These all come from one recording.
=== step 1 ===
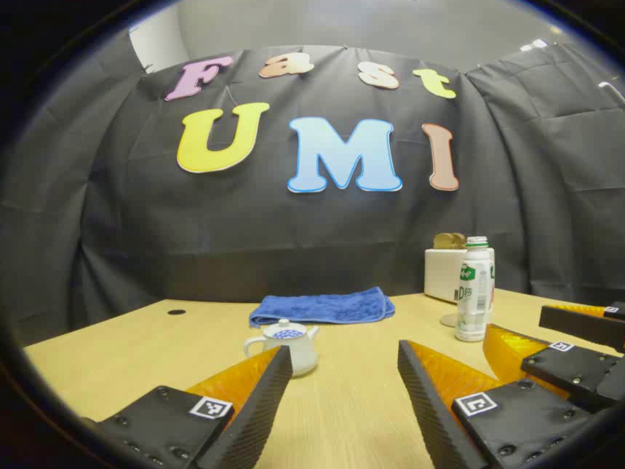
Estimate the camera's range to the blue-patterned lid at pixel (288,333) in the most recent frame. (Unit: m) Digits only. 0.297
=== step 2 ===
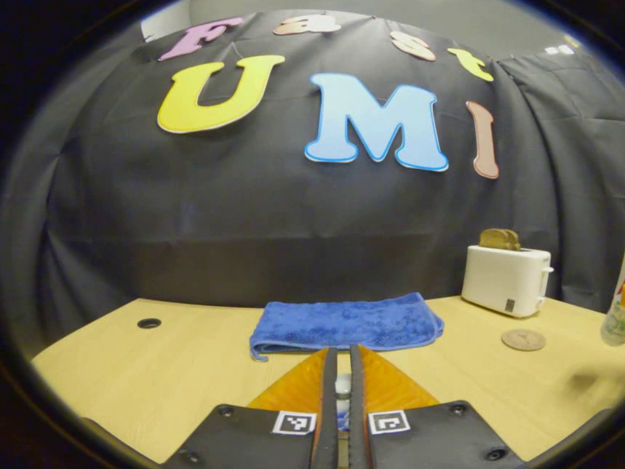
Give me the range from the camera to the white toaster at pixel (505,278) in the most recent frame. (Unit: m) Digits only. 0.390
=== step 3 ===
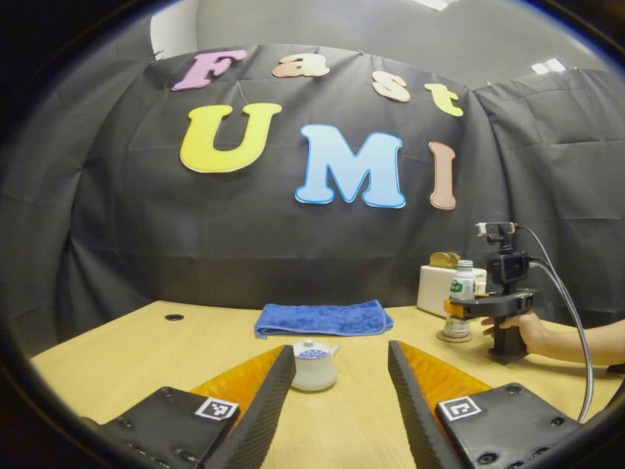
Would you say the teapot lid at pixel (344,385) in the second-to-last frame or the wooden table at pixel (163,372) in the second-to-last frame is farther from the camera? wooden table
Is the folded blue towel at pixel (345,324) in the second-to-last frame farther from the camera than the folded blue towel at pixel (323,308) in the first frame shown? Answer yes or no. no
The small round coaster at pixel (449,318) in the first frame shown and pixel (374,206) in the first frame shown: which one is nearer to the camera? small round coaster at pixel (449,318) in the first frame shown
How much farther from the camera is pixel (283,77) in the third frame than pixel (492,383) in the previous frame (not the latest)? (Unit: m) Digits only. 0.624
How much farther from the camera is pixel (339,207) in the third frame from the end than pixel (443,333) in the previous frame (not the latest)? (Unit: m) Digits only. 0.370
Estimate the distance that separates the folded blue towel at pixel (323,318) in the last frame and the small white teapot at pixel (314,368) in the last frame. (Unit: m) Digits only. 0.286
